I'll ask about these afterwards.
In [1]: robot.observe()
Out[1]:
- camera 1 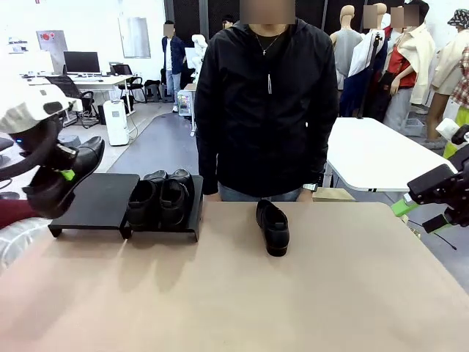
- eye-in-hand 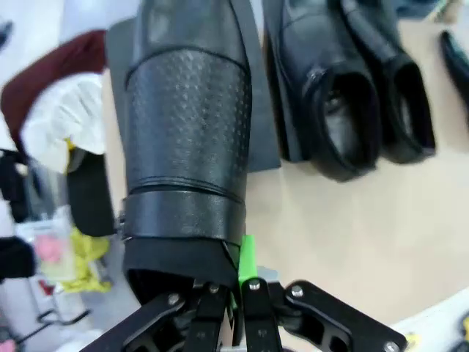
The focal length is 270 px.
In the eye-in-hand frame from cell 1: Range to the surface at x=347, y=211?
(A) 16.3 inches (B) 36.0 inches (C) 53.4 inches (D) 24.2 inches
A

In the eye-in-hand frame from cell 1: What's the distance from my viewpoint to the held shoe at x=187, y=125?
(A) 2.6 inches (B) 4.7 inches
B

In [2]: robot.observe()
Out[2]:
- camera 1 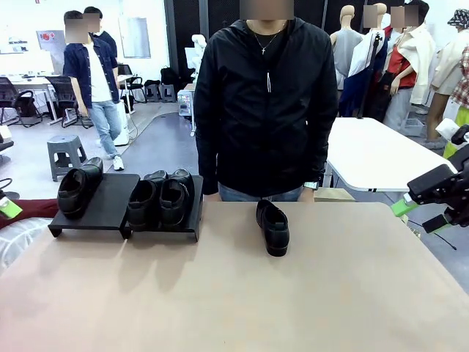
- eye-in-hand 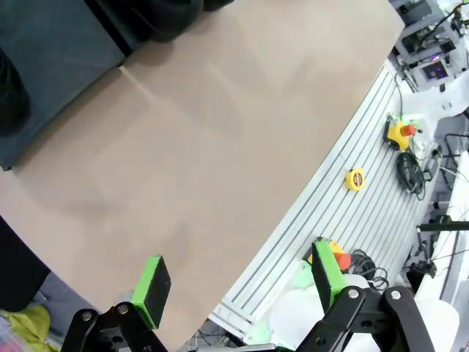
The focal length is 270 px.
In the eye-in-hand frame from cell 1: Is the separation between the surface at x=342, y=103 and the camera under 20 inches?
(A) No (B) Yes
B

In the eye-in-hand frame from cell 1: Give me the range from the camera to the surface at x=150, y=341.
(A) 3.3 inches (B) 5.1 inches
A

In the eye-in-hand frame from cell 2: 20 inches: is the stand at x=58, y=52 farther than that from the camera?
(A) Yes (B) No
B

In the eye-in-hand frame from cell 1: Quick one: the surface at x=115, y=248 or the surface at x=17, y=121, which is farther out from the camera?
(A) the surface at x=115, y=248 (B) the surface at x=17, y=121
A

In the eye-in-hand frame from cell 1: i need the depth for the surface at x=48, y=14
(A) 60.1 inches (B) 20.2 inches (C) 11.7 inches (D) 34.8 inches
A

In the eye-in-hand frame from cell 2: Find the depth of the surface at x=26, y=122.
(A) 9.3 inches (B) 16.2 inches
A

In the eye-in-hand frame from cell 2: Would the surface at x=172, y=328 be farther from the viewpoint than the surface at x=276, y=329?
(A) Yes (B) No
B

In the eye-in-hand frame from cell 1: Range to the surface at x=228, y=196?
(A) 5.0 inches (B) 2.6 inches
A

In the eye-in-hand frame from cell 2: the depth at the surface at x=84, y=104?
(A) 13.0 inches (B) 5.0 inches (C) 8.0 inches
A

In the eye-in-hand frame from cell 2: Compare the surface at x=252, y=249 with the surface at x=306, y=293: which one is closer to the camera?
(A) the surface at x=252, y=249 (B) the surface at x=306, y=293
A

